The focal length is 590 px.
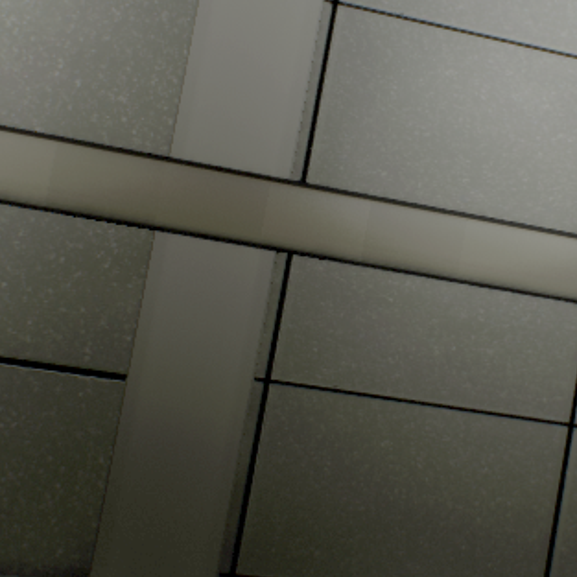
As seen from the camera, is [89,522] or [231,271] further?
[89,522]

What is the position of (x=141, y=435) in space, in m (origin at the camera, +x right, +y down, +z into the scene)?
(-0.34, 0.34, 1.53)

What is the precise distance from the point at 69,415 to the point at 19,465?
0.53 feet

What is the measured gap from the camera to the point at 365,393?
1534 mm

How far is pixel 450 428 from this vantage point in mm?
1539

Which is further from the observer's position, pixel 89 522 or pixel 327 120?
pixel 89 522

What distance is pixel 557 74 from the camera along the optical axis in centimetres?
144

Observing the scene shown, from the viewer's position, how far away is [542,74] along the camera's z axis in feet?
4.72

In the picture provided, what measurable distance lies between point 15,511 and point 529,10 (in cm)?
180

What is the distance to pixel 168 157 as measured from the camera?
1444mm

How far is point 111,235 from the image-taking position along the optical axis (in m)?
1.52

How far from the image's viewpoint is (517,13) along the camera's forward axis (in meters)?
1.42

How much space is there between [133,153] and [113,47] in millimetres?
280

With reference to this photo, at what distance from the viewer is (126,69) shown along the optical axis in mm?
1474

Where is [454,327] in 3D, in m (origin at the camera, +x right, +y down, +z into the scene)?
(0.44, 0.10, 1.51)

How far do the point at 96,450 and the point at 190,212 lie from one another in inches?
24.5

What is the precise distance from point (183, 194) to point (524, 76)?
0.93 m

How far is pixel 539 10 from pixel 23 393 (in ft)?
5.32

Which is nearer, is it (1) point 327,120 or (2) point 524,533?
(1) point 327,120

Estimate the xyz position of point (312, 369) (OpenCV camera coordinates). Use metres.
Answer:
(0.07, 0.20, 1.53)

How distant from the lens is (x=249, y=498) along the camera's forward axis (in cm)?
157
